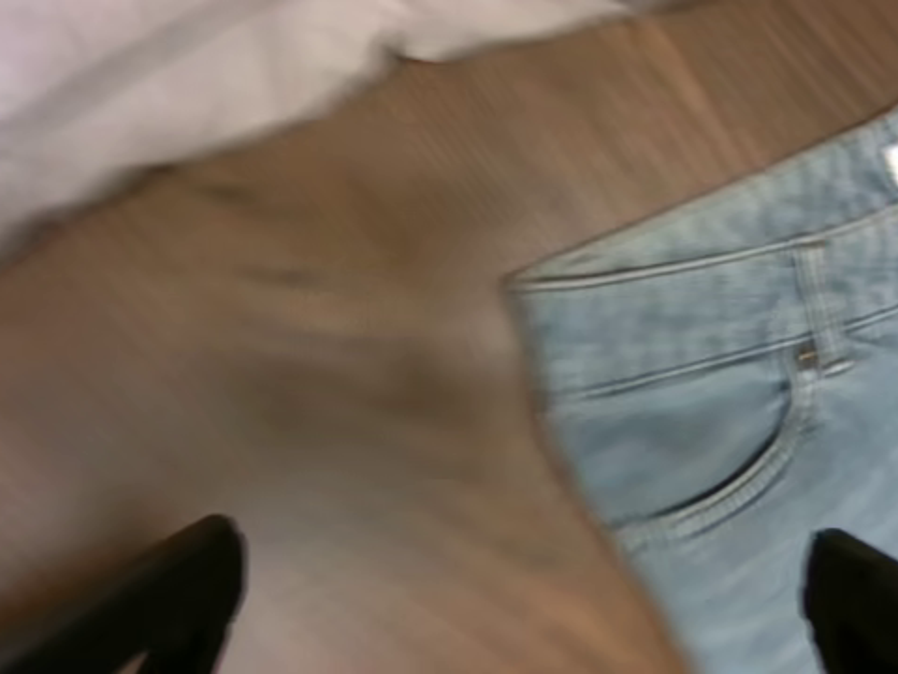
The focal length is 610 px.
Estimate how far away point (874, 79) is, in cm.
24.1
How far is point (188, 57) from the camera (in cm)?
19.0
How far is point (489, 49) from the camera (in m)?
0.22
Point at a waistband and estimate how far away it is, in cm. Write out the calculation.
Pixel: (668, 298)
Edges: (810, 149), (892, 311)
Size in the image = sqrt((892 - 810)^2 + (311 - 149)^2) = 182 px
Real size ≈ 7.4 cm
Distance = focal length * real size / size in the image = 610 * 7.4 / 182 = 24.8 cm
